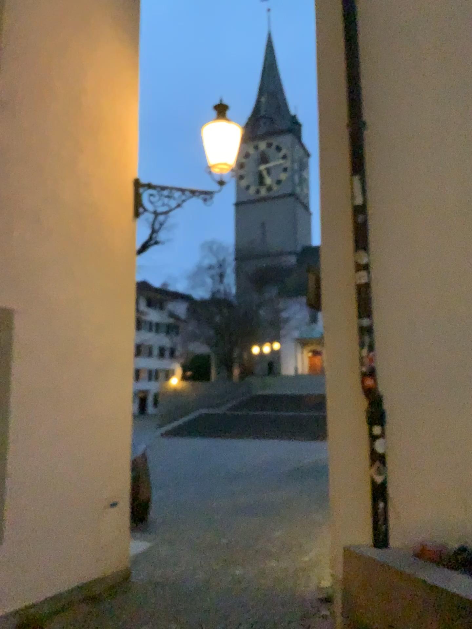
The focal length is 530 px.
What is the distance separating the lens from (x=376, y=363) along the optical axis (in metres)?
3.69

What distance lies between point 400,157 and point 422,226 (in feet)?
1.75

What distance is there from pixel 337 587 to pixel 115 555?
2318 mm

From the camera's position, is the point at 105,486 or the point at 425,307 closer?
the point at 425,307

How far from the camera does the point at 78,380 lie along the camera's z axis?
467cm

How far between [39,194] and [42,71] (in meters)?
1.08

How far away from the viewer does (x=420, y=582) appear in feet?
9.44

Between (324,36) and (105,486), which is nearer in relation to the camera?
(324,36)

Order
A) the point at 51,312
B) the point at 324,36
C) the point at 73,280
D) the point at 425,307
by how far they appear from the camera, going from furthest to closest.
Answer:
the point at 73,280
the point at 51,312
the point at 324,36
the point at 425,307

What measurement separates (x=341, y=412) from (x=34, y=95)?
137 inches

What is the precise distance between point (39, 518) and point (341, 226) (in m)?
3.21

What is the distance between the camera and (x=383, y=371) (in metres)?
3.64

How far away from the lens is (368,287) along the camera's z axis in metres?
3.77

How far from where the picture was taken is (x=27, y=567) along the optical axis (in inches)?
157

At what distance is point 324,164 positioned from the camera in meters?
3.93

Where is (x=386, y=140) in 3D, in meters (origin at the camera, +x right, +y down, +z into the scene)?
(1.08, -1.20, 3.81)

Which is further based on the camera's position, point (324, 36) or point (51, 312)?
point (51, 312)

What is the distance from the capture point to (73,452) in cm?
455

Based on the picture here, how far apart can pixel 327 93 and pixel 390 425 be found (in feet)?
8.08

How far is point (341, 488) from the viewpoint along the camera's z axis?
3.57 m

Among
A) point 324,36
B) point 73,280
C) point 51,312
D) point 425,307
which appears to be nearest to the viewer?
point 425,307

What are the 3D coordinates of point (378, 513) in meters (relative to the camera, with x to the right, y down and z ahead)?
(0.97, 1.40, 3.61)

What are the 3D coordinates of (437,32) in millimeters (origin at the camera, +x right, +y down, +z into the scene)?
(1433, -1951, 3760)
